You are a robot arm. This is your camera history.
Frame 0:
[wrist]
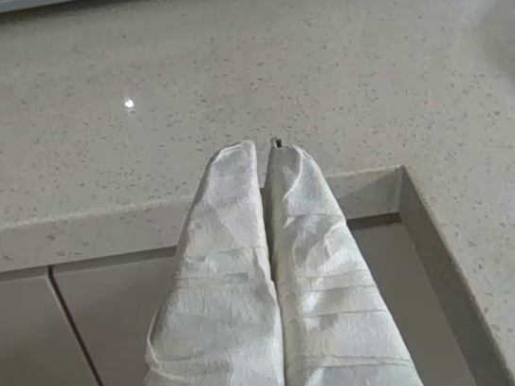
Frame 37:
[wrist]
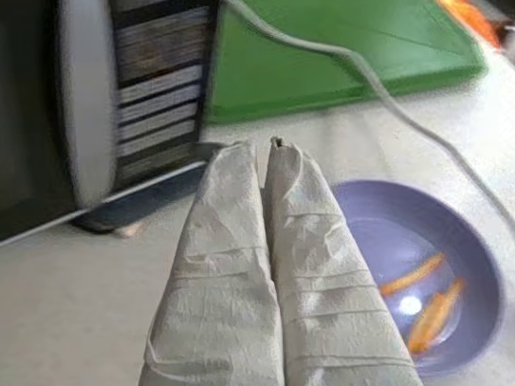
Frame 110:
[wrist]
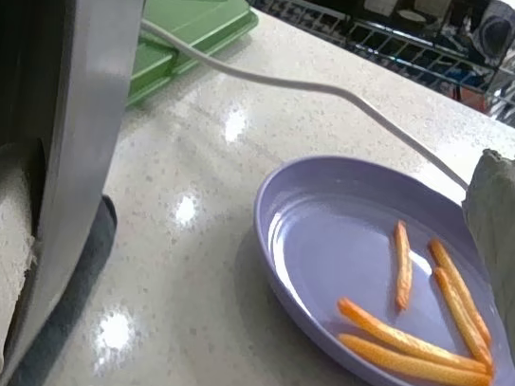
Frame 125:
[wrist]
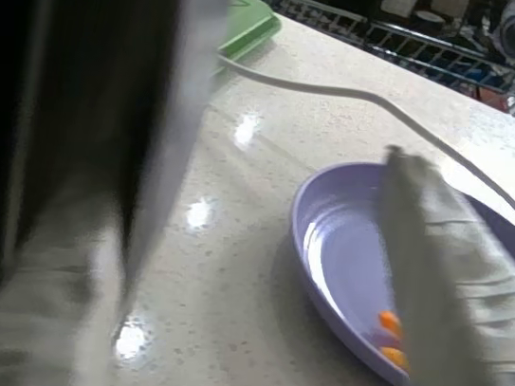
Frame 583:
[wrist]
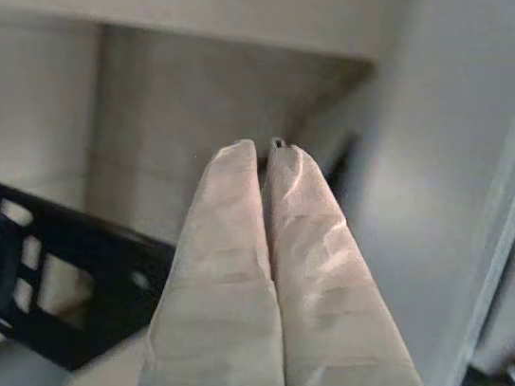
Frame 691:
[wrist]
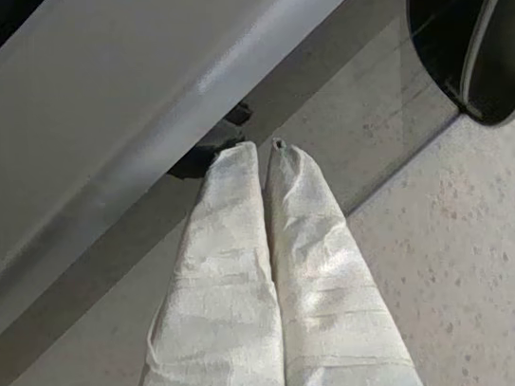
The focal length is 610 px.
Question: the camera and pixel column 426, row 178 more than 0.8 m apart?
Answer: No

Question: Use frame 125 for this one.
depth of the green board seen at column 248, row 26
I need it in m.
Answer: 0.541 m

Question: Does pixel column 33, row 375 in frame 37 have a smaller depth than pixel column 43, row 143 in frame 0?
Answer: No

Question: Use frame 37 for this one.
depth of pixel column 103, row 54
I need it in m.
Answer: 0.383 m

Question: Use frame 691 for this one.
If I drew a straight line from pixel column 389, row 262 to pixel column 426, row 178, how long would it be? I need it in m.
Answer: 0.052 m

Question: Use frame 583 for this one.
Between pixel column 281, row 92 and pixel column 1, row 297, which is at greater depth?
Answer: Pixel column 281, row 92

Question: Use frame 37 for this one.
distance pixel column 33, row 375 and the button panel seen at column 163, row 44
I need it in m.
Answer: 0.272 m

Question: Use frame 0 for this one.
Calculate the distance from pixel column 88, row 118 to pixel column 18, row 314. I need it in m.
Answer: 0.134 m

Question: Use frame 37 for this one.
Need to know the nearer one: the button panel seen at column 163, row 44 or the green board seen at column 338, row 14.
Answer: The button panel

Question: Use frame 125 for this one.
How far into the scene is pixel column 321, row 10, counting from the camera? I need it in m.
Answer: 0.980 m

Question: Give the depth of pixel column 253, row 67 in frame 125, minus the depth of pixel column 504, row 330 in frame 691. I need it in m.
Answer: 0.197 m

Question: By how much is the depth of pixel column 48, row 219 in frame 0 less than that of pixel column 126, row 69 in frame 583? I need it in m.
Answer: 1.168 m

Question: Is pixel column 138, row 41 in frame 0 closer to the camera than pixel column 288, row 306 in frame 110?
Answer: No

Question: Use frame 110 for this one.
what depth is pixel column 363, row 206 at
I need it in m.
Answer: 0.459 m

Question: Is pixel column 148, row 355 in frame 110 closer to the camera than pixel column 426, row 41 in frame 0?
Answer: Yes

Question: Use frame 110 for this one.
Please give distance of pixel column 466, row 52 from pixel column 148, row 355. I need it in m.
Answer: 0.830 m

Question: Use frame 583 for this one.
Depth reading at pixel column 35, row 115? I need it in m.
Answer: 1.357 m

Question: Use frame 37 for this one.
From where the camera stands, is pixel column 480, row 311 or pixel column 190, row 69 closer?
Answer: Pixel column 190, row 69

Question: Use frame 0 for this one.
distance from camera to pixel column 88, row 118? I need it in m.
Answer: 0.399 m

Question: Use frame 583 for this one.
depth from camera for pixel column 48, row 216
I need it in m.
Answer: 0.607 m

